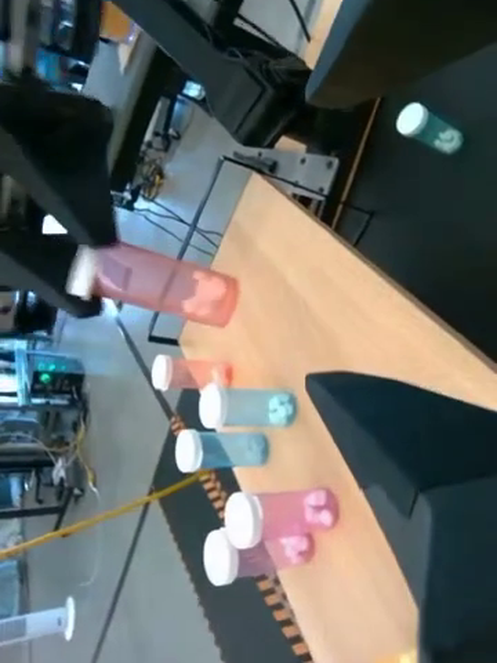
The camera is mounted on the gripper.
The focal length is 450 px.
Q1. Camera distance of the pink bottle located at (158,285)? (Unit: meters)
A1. Approximately 0.18 m

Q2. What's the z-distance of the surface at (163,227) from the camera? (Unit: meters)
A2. Approximately 3.18 m

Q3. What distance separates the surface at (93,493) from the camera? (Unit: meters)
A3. Approximately 3.73 m

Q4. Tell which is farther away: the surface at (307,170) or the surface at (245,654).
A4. The surface at (245,654)

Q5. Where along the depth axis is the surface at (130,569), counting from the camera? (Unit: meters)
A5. Approximately 2.95 m

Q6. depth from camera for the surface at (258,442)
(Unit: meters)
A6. Approximately 0.33 m

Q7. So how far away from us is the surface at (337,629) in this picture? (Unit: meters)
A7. Approximately 0.26 m

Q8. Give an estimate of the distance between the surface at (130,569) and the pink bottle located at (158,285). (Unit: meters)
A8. Approximately 3.22 m

